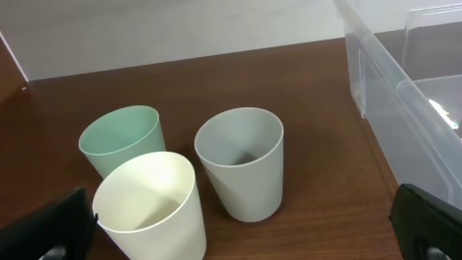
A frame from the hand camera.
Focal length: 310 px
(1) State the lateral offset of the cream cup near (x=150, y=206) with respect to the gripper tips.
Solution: left: 8.3 cm
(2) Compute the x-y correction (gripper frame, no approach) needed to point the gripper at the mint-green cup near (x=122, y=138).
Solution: left: 13.6 cm, down: 12.6 cm
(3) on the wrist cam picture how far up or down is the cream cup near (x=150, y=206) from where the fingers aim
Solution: down: 14.0 cm
